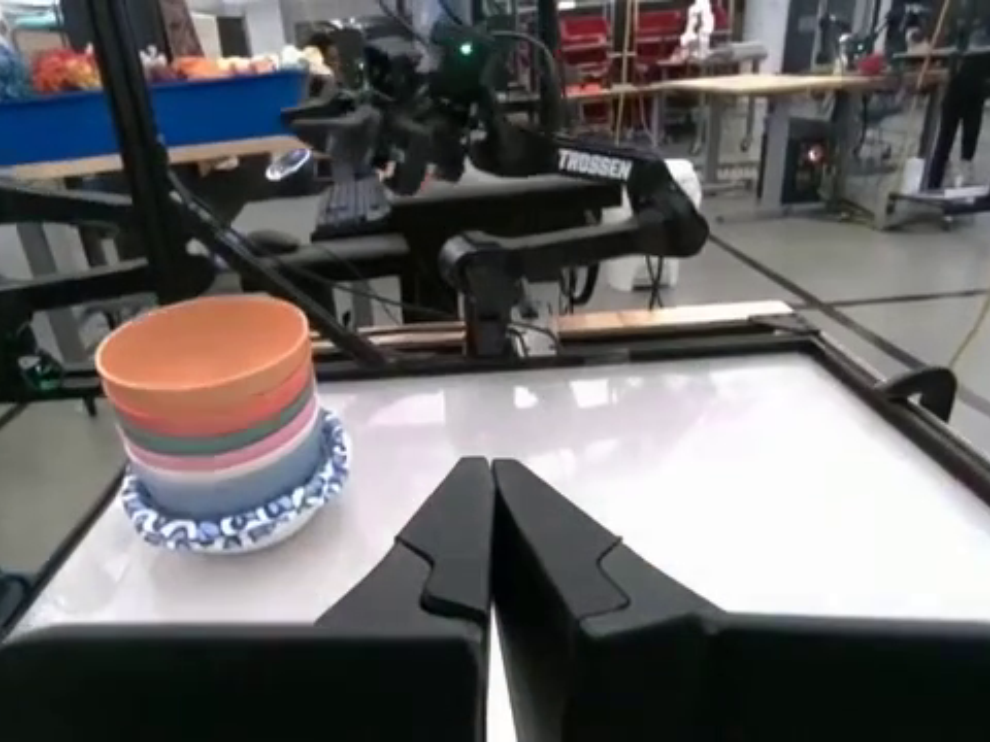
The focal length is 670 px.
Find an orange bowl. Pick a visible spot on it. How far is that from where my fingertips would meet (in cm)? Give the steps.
Where the fingertips would meet: at (486, 488), depth: about 10.9 cm
Orange bowl: at (209, 351), depth: about 55.4 cm
Ahead = object depth - fingertip depth = 55.4 - 10.9 = 44.5 cm
Right of the fingertips: about -18.7 cm
Down from the fingertips: about -3.8 cm
Straight-line distance = sqrt(ahead^2 + right^2 + down^2) = sqrt(44.5^2 + (-18.7)^2 + (-3.8)^2) = 48.4 cm
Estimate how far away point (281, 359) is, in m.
0.466
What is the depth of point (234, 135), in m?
2.721
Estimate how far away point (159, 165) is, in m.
0.755
